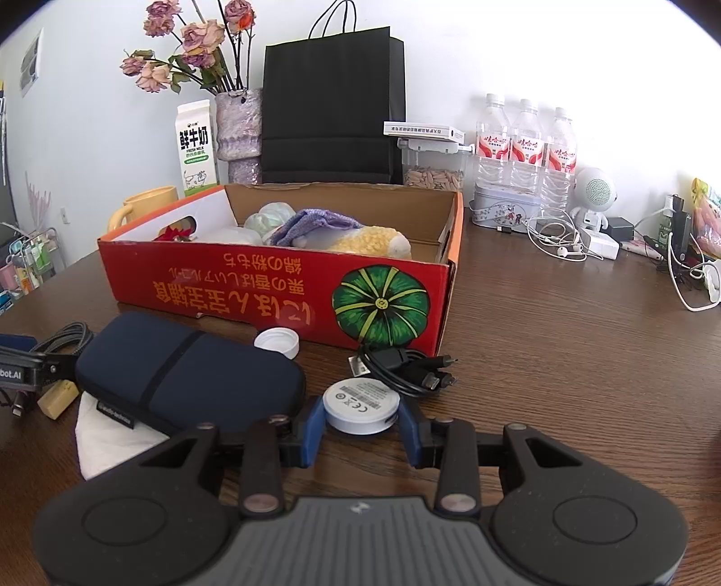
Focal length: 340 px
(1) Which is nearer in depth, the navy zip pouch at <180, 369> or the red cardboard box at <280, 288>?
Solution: navy zip pouch
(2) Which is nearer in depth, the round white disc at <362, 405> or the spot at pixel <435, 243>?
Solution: round white disc at <362, 405>
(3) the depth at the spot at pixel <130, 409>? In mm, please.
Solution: 137
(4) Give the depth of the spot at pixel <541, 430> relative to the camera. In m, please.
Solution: 0.164
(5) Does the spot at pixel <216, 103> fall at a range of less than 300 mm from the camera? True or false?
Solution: false
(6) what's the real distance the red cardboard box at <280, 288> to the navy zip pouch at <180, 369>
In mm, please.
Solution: 84
